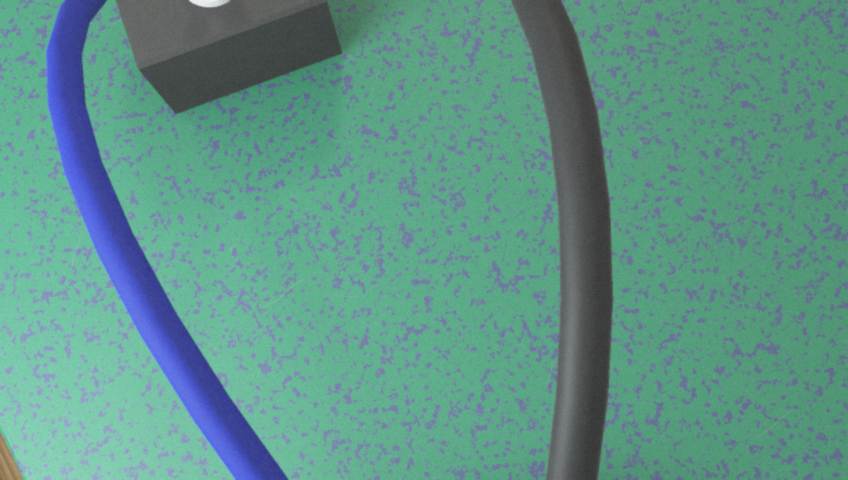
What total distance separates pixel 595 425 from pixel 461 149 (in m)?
0.313

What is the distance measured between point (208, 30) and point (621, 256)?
214 mm

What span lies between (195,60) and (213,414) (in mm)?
268

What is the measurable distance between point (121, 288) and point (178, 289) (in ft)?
0.858

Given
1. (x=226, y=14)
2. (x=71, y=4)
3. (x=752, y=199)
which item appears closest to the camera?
(x=71, y=4)

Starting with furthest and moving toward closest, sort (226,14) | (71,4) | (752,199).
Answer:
(752,199)
(226,14)
(71,4)

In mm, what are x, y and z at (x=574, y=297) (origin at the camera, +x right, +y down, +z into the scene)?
(29, 11, 203)

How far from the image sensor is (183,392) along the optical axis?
0.234 m

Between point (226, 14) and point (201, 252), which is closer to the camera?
point (226, 14)

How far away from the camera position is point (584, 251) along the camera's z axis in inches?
8.00

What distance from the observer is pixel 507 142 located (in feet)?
1.663

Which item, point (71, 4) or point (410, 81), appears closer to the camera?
point (71, 4)

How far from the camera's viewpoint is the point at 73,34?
296 mm

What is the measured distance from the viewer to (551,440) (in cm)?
21.0

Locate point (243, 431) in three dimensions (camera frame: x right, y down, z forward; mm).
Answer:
(-40, 43, 234)

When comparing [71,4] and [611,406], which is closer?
[71,4]

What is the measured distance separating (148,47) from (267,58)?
0.059 metres

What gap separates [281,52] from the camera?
0.491 metres

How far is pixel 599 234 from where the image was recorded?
0.669 ft

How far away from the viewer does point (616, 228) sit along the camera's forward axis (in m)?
0.496

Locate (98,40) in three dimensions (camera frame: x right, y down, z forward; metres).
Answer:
(-0.163, -0.100, 0.525)

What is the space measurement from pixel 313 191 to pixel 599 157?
1.016 feet

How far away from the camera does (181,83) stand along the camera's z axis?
483 mm
